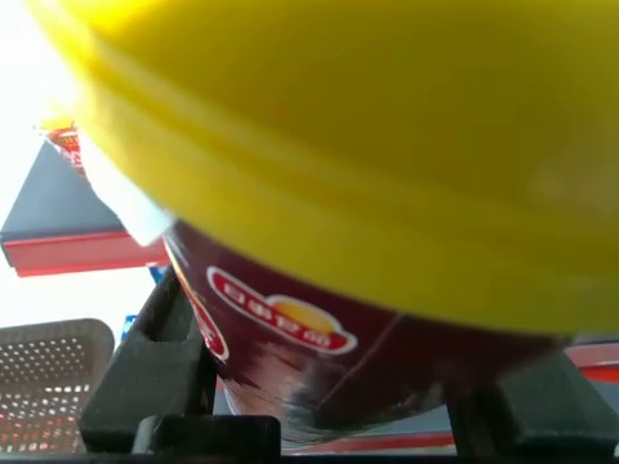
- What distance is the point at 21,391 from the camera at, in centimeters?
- I'd estimate 41.7cm.
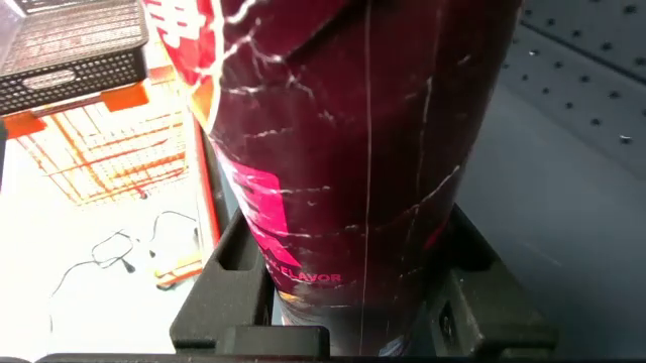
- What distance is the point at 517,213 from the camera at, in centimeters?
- I'd estimate 24.4cm.
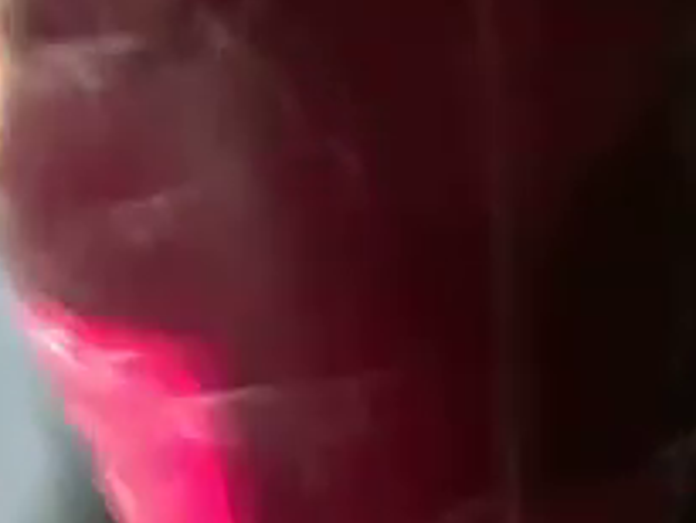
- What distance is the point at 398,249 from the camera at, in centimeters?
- I'd estimate 4.7cm.
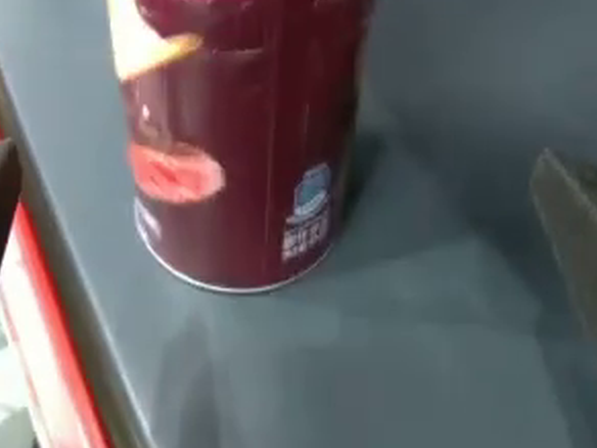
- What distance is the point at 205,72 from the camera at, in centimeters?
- I'd estimate 13.8cm.
